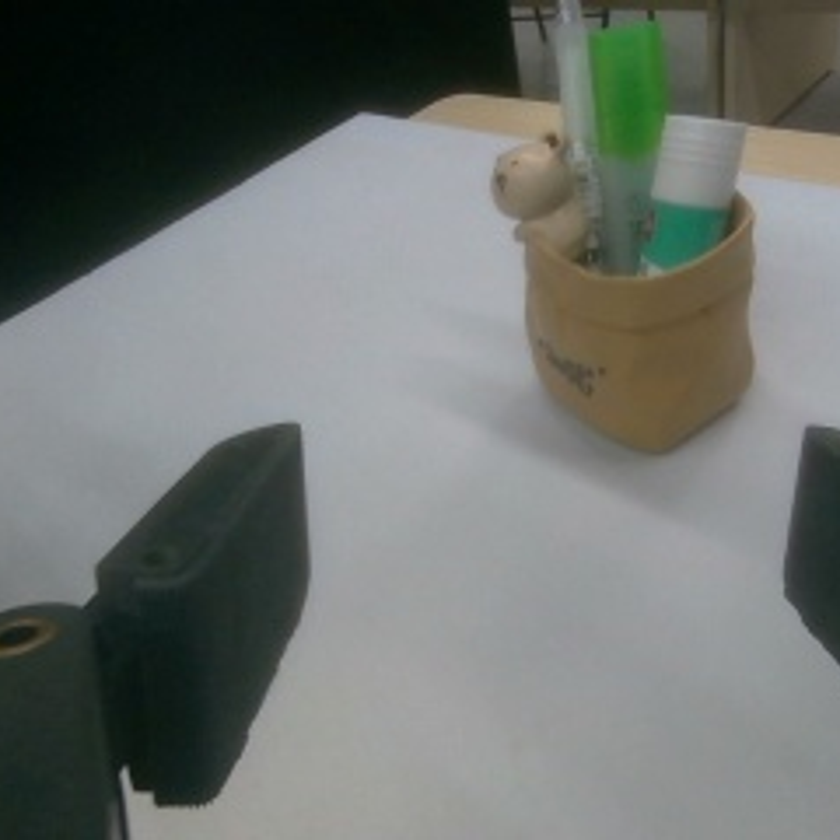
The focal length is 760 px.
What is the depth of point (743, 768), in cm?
19.3
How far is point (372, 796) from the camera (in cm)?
20.8
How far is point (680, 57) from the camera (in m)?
2.230
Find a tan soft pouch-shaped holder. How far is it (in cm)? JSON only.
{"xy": [642, 341], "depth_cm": 24.0}
